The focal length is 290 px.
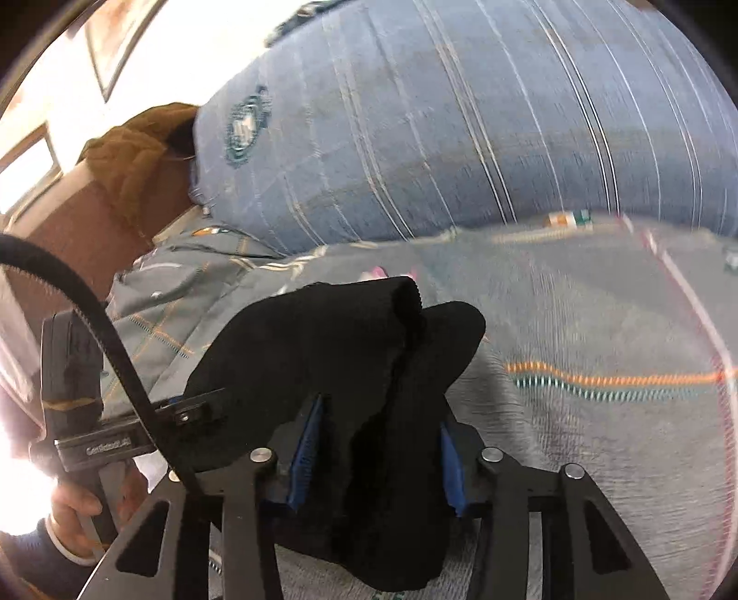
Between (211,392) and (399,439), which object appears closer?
(399,439)

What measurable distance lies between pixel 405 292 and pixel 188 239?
574 mm

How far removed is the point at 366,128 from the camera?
1.197 ft

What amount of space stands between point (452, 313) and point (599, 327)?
4.78 inches

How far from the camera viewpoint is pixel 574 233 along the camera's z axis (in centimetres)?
25.3

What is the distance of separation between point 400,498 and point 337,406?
0.046 meters

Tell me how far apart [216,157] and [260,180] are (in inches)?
6.60

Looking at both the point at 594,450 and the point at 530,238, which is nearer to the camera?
the point at 594,450

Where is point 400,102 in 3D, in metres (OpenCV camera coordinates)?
(0.043, -0.279, 0.328)

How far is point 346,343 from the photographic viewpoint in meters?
0.131

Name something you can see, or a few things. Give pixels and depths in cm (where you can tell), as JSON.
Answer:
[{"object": "mustard-brown fabric", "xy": [133, 152]}, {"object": "round teal emblem", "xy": [245, 124], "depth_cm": 45.5}]

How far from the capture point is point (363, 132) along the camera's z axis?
0.368 m

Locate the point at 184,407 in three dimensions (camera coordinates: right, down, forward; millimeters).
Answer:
(-123, 68, 150)

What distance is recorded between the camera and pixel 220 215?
569 mm

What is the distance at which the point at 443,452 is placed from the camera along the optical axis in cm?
8.6

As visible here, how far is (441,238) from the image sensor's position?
14.03 inches

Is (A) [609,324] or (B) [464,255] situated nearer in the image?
(A) [609,324]

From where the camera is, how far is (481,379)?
5.93 inches
